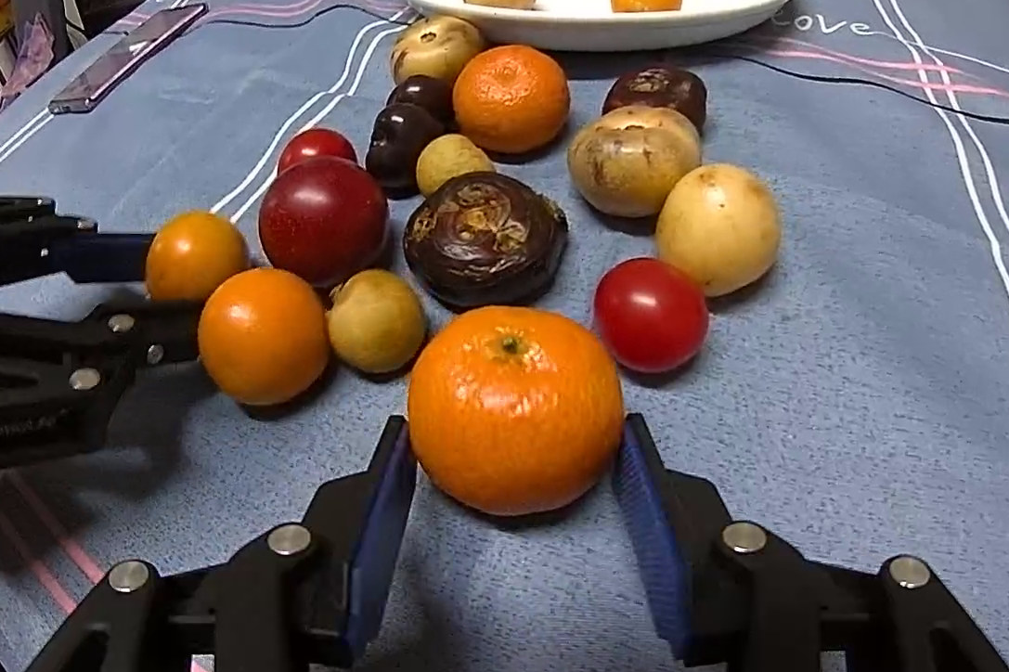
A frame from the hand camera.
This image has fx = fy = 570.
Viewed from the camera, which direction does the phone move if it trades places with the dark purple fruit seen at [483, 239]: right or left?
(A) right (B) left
A
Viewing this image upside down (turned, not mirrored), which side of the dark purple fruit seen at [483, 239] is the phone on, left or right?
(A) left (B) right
B
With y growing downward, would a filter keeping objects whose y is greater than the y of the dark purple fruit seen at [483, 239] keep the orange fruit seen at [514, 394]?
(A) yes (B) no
A
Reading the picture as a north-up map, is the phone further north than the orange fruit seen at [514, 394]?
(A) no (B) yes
B
